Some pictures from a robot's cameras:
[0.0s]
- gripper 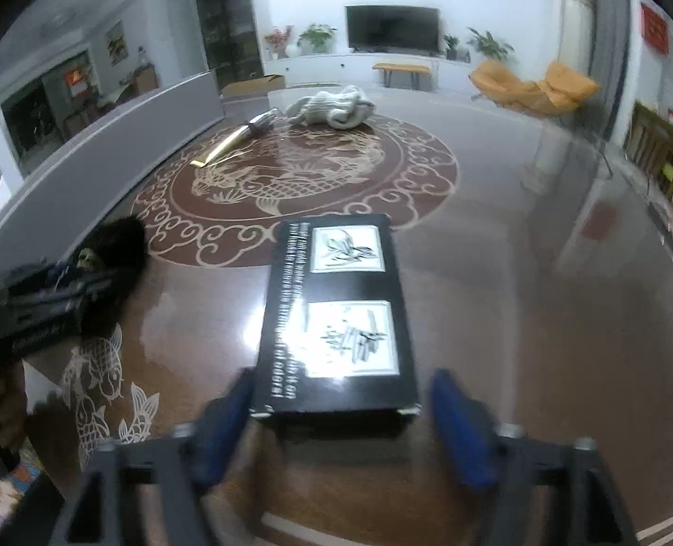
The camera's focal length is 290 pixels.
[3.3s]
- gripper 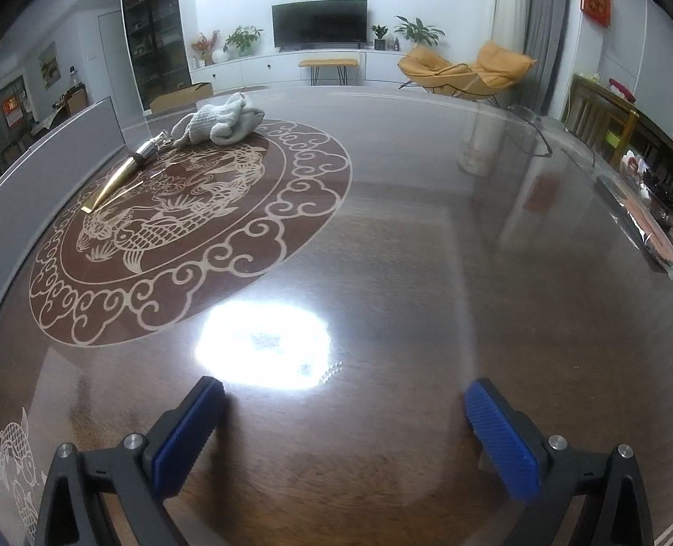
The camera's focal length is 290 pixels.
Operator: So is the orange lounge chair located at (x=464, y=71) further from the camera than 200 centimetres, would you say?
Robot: nope
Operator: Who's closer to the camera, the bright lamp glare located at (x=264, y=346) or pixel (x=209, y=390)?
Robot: That would be pixel (x=209, y=390).
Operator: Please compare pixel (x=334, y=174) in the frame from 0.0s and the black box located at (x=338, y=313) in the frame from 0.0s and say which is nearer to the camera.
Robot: The black box located at (x=338, y=313) in the frame from 0.0s.
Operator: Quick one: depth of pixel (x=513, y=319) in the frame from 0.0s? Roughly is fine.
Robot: Its depth is about 12 centimetres.
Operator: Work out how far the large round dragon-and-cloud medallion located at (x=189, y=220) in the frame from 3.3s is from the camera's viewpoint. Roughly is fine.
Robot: The camera is 19 centimetres from the large round dragon-and-cloud medallion located at (x=189, y=220) in the frame from 3.3s.
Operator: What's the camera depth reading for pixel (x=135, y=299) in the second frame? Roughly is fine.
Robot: I'd estimate 14 centimetres.
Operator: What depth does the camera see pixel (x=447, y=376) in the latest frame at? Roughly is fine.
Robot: Its depth is about 11 centimetres.
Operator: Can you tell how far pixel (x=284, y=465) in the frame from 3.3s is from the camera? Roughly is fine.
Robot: Around 9 centimetres.
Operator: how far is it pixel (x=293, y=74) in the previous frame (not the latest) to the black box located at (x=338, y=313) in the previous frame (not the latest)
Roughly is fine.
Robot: roughly 324 centimetres
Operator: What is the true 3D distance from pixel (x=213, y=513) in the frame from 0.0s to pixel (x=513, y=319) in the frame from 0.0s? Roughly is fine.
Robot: It's about 16 centimetres.
